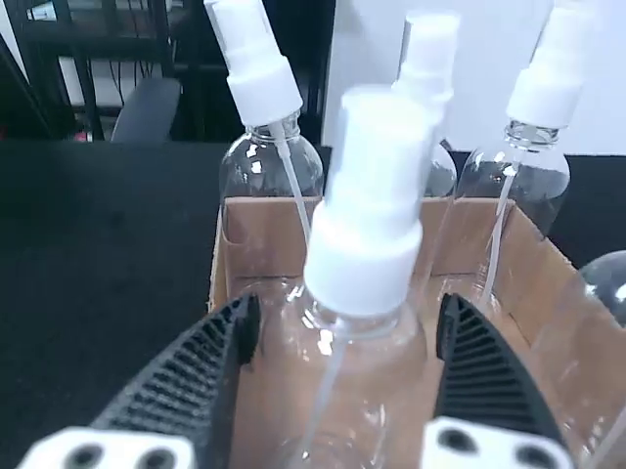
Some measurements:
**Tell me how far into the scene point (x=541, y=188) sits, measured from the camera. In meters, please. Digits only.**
0.174

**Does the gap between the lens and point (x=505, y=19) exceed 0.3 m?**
Yes

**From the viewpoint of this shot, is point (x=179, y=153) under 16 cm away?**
No

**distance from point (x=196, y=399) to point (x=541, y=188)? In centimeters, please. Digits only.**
15.0

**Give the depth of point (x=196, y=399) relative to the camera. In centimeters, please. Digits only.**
8.5

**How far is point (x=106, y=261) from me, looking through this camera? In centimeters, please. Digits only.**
24.0

